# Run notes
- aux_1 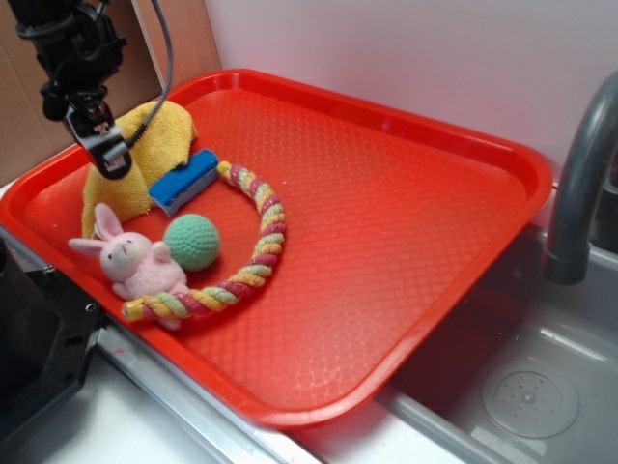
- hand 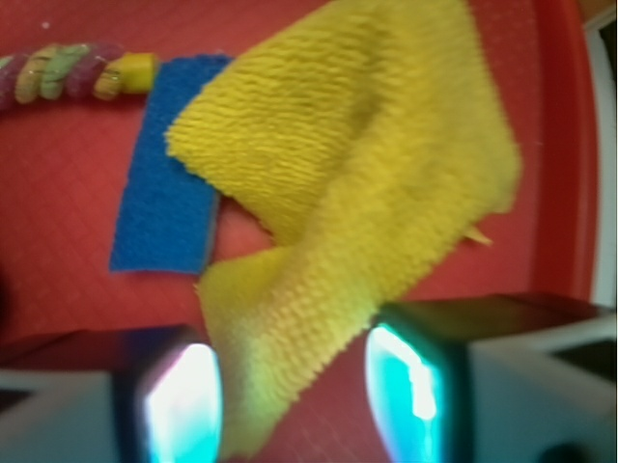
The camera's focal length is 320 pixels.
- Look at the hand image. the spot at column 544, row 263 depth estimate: 116 mm
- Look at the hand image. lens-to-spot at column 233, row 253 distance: 115 mm
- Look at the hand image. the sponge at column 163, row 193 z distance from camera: 98 mm
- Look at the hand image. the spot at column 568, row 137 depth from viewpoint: 112 mm
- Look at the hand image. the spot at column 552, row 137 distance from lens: 118 mm
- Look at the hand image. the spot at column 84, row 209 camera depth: 112 mm
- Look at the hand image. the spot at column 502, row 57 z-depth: 124 mm
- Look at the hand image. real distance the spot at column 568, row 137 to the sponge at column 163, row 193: 148 mm
